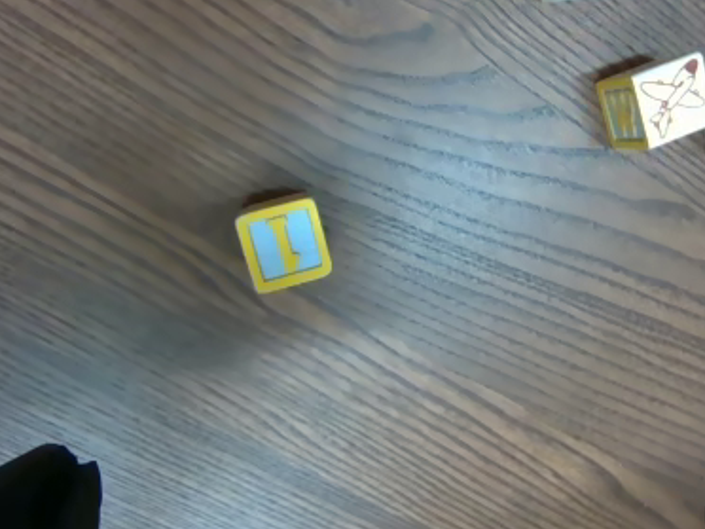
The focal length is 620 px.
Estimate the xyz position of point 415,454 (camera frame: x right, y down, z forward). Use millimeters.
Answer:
(29, 87, 282)

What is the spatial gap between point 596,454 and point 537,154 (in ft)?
0.48

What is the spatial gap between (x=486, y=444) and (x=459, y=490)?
0.03m

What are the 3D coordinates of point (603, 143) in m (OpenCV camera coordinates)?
(0.110, -0.053, 0.263)

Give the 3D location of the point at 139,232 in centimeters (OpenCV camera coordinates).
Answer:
(-8.5, -1.3, 25.1)

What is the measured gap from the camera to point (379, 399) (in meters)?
0.28

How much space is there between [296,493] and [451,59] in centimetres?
20.1

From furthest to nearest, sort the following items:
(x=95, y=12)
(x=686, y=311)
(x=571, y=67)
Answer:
(x=686, y=311) → (x=571, y=67) → (x=95, y=12)

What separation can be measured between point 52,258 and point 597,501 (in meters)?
0.27

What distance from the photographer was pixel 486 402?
280 millimetres

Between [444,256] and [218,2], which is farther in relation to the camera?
[444,256]

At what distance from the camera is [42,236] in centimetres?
24.7

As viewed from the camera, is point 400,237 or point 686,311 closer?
point 400,237

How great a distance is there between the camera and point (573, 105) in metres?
0.26

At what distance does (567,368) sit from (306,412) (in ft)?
0.40

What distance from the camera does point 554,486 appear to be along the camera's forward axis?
0.29 meters

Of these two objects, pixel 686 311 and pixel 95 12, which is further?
pixel 686 311

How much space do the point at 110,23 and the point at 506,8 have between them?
0.15 m

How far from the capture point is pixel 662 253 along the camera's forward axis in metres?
0.28

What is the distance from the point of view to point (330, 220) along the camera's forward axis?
0.844 feet

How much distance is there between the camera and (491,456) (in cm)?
28.6

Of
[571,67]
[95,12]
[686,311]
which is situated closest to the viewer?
[95,12]

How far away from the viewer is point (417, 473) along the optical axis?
284 mm
